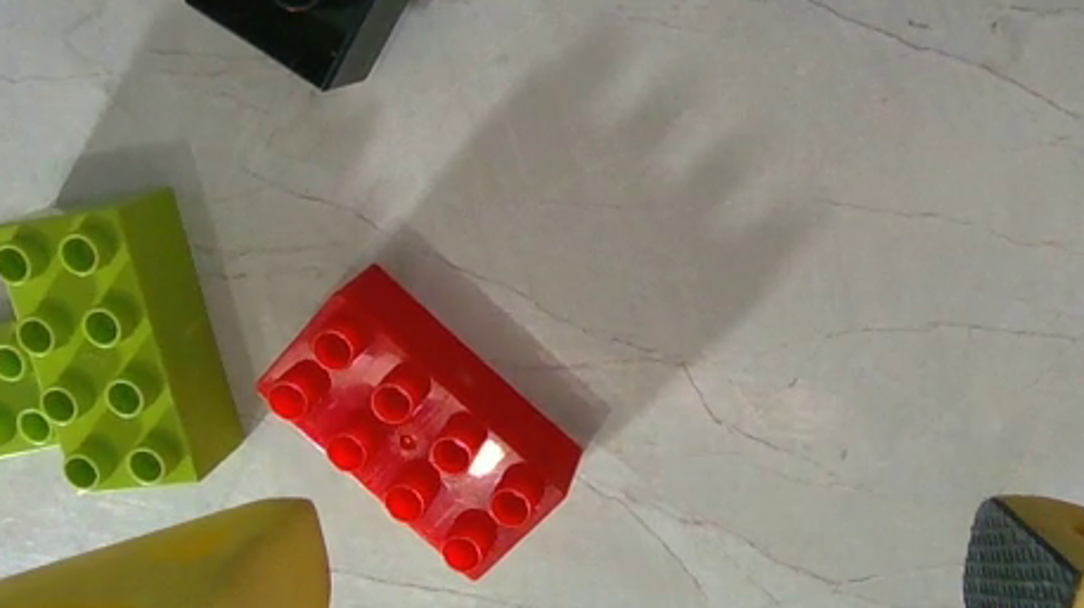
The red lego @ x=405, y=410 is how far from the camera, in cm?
The z-distance from the camera to the red lego @ x=405, y=410 is 19 cm.
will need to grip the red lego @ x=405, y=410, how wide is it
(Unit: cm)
The true width of the red lego @ x=405, y=410 is 4 cm.
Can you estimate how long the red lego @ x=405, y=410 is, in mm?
Based on the photo, the length of the red lego @ x=405, y=410 is estimated at 61 mm.
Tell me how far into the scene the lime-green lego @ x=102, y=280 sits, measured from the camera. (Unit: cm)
In this image, the depth of the lime-green lego @ x=102, y=280 is roughly 19 cm.
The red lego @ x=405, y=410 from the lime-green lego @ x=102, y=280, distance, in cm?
From the red lego @ x=405, y=410 to the lime-green lego @ x=102, y=280 it is 7 cm.
